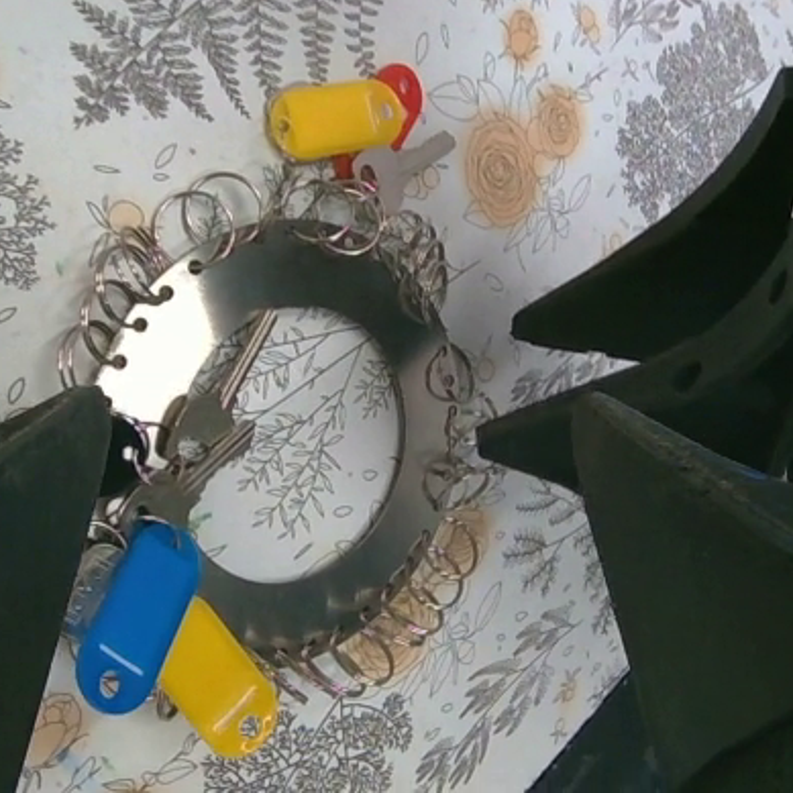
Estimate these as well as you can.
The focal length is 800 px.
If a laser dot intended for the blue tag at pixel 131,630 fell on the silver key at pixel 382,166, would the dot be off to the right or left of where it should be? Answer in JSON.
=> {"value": "right"}
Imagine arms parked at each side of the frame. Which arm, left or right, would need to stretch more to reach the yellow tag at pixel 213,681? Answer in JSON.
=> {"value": "right"}
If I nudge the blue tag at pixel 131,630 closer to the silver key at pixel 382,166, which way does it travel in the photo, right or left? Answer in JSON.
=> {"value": "right"}
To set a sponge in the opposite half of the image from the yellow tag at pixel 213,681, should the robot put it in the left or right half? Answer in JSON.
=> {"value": "right"}
